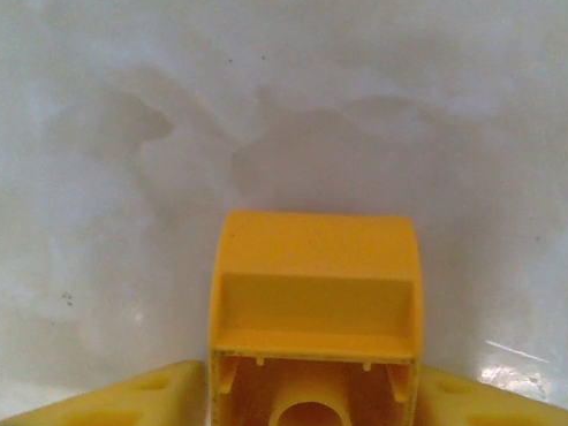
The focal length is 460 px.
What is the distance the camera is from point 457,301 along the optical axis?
0.09 m

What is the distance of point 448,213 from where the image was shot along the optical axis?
0.08 meters

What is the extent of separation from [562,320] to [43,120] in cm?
10.7

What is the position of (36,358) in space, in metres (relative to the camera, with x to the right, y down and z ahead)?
(-0.053, 0.032, 0.098)

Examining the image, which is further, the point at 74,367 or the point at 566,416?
the point at 74,367

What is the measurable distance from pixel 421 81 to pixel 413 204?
2.2 cm

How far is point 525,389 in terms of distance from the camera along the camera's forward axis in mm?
92

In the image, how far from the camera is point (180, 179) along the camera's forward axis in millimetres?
85

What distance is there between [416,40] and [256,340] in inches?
2.21

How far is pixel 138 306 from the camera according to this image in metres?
0.09

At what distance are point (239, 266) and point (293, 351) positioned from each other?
16 mm

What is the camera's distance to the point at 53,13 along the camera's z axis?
7.9 cm

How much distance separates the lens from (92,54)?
0.08 m

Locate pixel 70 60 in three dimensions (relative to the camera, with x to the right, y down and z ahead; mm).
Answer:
(-38, -27, 81)

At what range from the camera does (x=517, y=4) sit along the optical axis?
7.3 cm

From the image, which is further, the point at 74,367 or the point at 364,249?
the point at 74,367

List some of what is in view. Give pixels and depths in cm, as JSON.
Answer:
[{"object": "yellow lego", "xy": [317, 251], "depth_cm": 7.3}]
